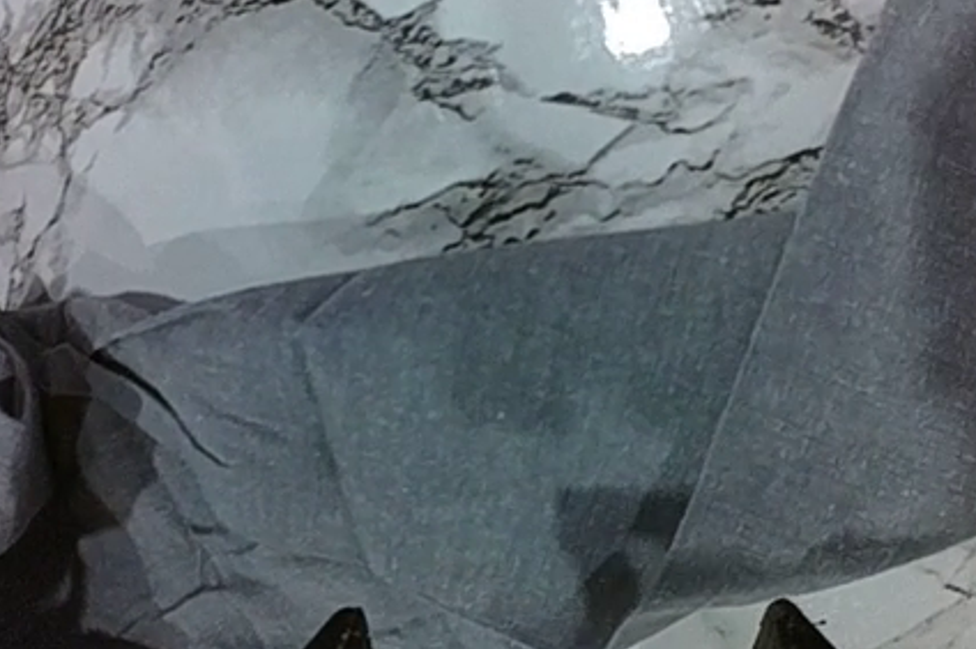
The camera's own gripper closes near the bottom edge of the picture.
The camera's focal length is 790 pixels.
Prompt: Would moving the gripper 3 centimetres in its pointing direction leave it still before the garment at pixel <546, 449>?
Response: Yes

